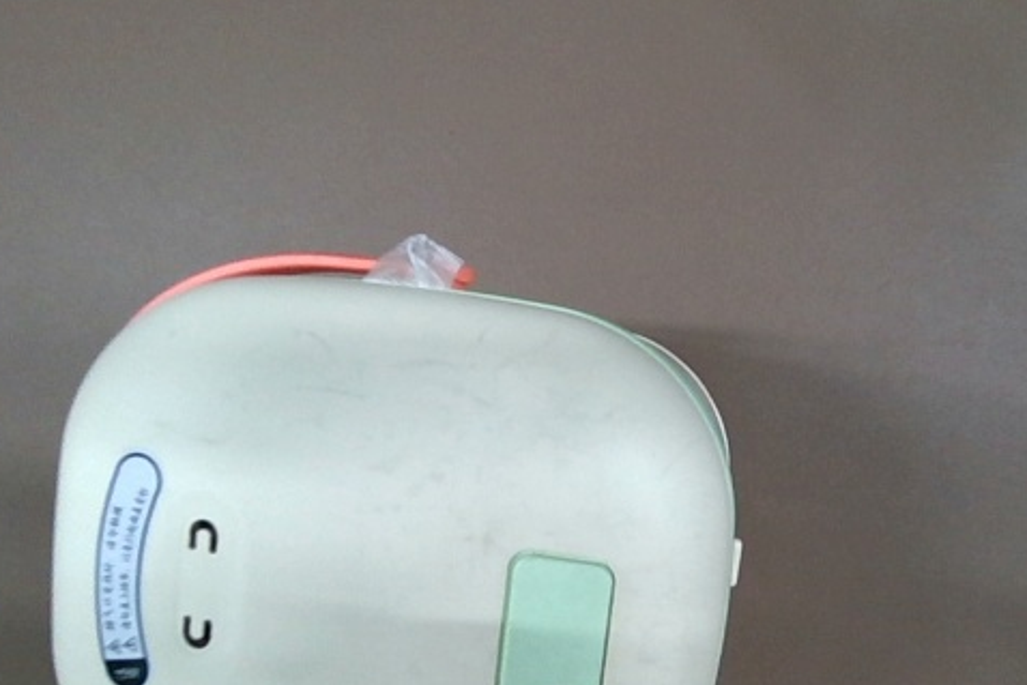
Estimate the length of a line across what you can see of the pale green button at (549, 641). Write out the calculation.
Real size ~ 2.6 cm
Edges: (500, 635), (605, 649)
Size in pixels = sqrt((605 - 500)**2 + (649 - 635)**2) = 106 px
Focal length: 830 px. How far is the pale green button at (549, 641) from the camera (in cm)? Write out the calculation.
Distance = focal length * real size / size in pixels = 830 * 2.6 / 106 = 20.4 cm
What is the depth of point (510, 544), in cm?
20.0
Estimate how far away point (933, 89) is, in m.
0.350
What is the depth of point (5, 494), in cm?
43.0
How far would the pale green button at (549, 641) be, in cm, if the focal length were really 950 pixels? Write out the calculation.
Distance = focal length * real size / size in pixels = 950 * 2.6 / 106 = 23.3 cm
